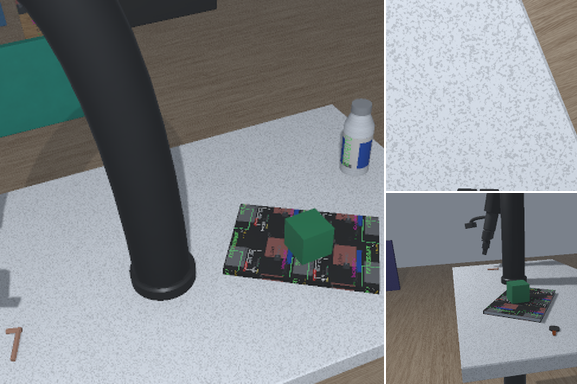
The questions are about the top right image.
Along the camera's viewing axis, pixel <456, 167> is 7.1in out.
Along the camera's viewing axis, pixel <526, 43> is 6.8in out.
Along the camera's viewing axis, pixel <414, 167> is 7.1in out.
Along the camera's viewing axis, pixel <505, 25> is 6.8in out.
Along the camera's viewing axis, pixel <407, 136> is 7.1in out.
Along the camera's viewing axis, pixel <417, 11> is 6.8in out.
